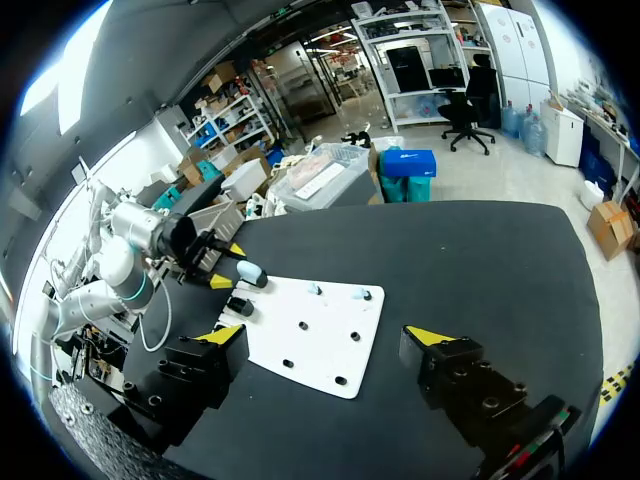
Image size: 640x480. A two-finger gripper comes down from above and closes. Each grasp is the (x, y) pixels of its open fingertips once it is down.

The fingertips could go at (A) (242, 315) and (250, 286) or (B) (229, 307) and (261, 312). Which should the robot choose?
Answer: B

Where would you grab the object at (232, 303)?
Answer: [[242, 325], [249, 295]]

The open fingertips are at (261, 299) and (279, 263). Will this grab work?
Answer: No

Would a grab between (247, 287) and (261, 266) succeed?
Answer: Yes

